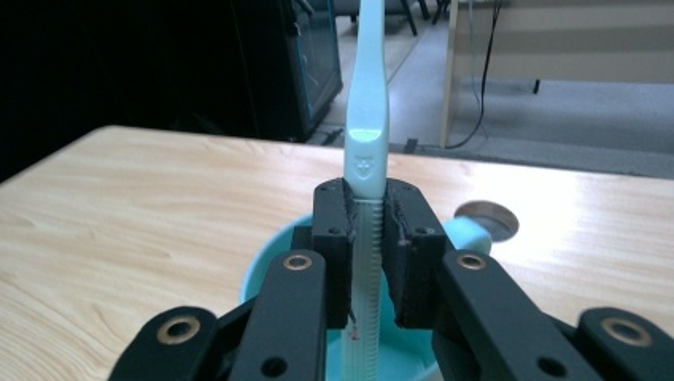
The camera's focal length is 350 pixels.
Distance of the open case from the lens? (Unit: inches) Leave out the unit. not in the image
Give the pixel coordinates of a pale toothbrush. (366, 135)
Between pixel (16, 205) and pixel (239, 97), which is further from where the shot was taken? pixel (239, 97)
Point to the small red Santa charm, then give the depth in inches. can't see any small red Santa charm
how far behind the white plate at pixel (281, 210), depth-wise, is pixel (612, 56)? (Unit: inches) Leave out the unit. not in frame
